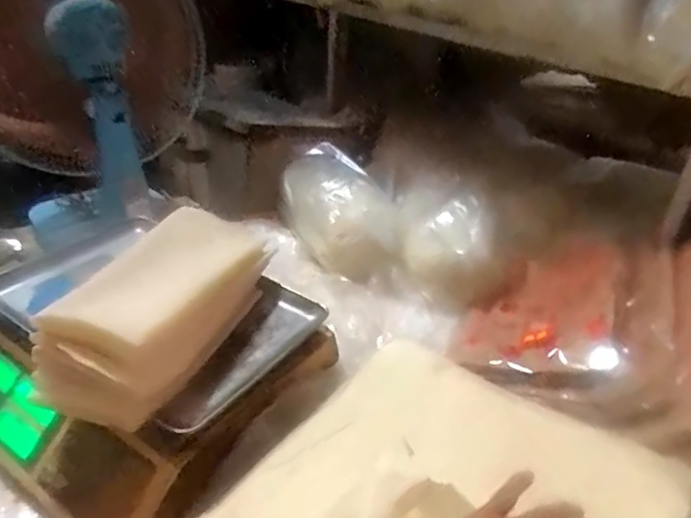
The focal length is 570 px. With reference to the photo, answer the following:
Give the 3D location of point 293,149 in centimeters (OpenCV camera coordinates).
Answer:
(-10.3, -21.8, 112.5)

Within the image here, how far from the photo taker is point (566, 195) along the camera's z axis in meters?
1.012

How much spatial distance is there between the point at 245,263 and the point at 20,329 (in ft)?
0.818

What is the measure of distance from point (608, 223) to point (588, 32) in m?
0.317

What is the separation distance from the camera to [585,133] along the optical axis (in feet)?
3.881

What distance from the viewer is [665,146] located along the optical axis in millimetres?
1183

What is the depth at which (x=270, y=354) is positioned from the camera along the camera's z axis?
1.966ft

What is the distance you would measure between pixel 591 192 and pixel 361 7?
1.788ft

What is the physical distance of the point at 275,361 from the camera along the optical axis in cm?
59.7

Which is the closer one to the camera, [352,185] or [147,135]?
[352,185]

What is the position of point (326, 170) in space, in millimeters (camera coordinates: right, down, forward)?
(-33, -157, 1002)

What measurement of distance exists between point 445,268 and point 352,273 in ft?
0.493

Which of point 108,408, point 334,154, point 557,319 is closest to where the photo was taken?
point 108,408

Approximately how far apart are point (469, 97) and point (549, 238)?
12.25 inches

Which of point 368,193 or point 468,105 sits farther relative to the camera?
point 468,105

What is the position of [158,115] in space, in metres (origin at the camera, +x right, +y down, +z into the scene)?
(-0.335, -0.256, 1.016)

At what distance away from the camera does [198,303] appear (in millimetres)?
553

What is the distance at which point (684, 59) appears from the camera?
2.179 feet

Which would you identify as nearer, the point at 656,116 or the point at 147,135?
the point at 147,135

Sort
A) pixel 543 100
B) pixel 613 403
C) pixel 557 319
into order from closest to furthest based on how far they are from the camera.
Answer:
pixel 613 403 → pixel 557 319 → pixel 543 100

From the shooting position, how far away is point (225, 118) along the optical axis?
3.403 ft

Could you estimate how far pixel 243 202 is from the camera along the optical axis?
120.5 centimetres

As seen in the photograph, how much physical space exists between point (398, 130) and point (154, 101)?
0.463 meters
